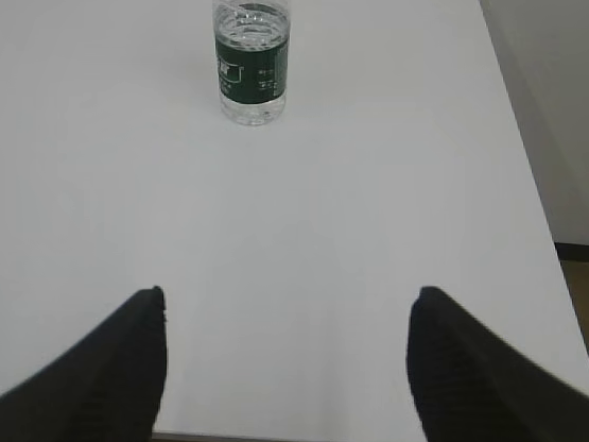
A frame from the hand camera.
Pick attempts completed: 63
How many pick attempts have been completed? A total of 63 pick attempts have been completed.
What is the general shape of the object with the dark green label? The object is roughly cylindrical.
How much is the distance from the bottle at (252,51) to point (335,191), in centimetres? A rough figure will do. My estimate is 13 cm.
how far away is point (334,265) from the camera in this shot
(in centimetres) A rough figure will do. Somewhere near 38 cm.
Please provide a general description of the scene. A clear bottle with a dark green label stands on a plain white surface near the top edge of the view, with its upper part out of frame. The rest of the surface is empty, and two dark gripper fingers are visible in the lower corners.
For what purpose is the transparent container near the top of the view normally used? It is normally used for holding a drink, such as water.
